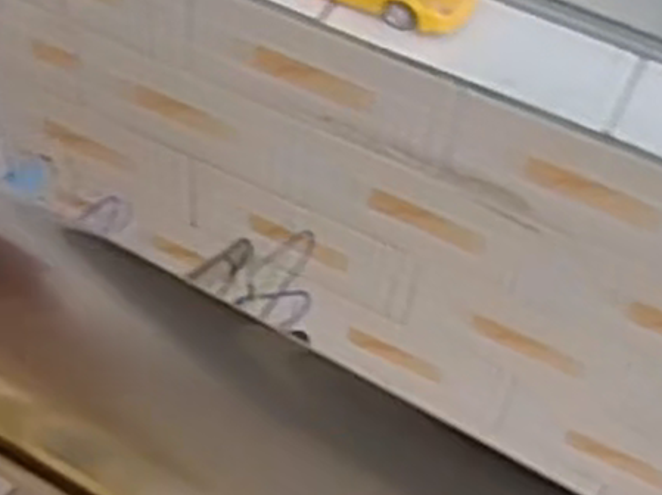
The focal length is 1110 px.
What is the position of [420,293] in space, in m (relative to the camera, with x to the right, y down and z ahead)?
(0.091, 0.047, 1.132)

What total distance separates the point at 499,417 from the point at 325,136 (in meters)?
0.38

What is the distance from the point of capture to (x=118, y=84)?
3.680 feet

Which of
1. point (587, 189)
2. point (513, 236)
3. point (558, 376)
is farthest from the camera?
point (558, 376)

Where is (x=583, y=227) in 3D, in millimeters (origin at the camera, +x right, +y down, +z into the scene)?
(218, -17, 969)

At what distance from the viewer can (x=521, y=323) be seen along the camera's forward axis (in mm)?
1101

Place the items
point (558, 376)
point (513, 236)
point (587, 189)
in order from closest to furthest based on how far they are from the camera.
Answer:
point (587, 189) → point (513, 236) → point (558, 376)

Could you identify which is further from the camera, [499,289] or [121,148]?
[121,148]

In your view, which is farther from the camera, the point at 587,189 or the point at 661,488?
the point at 661,488

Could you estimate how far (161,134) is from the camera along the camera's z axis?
3.813 ft

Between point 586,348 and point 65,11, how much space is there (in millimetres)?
595

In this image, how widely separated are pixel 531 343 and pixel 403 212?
194 mm

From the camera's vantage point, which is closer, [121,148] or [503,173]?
[503,173]

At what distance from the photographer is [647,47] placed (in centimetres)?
96.6

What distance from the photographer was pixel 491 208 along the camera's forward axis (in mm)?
1004

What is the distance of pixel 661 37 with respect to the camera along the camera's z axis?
0.96 metres

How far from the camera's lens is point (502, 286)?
1076 millimetres

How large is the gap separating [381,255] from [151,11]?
326 millimetres

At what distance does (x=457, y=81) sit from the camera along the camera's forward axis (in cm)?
91.5

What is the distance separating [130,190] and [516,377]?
0.47m

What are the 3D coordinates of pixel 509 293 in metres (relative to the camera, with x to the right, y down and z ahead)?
(0.172, 0.045, 1.079)

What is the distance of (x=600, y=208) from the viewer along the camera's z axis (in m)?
0.94

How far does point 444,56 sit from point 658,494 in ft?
1.84
